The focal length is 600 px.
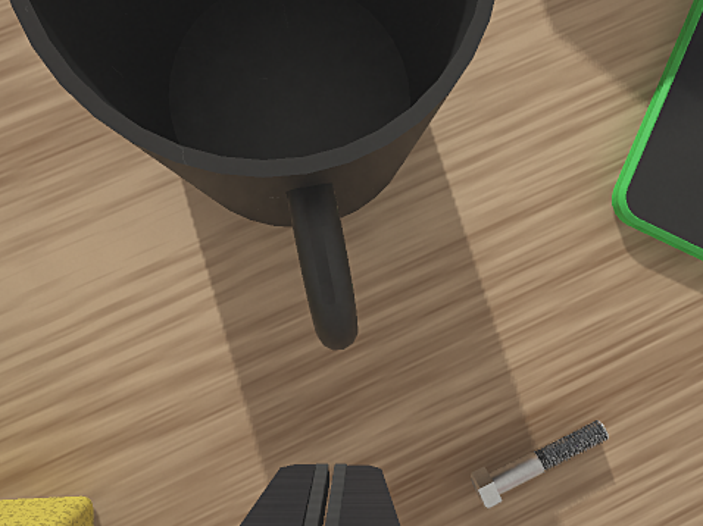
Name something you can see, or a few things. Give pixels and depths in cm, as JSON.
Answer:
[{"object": "mug", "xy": [262, 56], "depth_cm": 20.6}, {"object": "bolt", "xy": [536, 463], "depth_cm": 20.0}]

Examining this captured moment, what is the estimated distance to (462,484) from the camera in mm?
209

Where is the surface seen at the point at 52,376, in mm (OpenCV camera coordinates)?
(-98, 37, 205)

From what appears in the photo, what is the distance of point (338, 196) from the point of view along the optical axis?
0.148 meters

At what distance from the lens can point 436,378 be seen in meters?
0.210

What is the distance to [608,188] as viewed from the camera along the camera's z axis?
0.214 metres

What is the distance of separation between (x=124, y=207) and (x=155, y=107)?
40 millimetres

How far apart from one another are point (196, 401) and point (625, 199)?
6.43 inches

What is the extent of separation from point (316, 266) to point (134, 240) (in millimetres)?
109

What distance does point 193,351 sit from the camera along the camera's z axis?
0.207m

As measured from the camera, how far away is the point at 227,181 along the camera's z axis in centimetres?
11.4

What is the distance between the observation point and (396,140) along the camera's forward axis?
0.109 meters

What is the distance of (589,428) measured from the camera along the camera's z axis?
0.670 ft

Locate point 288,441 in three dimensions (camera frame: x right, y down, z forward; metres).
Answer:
(-0.021, 0.061, 0.207)
